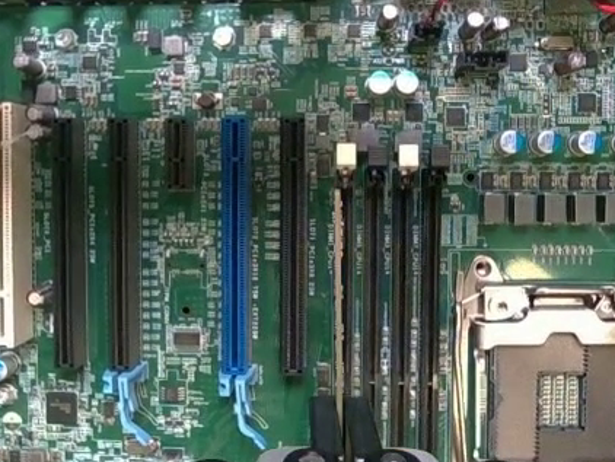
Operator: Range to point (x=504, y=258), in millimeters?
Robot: 208
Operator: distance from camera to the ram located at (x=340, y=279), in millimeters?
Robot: 205
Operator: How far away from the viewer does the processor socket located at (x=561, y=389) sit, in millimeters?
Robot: 209
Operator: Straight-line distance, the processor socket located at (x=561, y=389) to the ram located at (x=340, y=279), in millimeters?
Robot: 89
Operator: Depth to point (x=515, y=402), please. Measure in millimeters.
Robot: 210
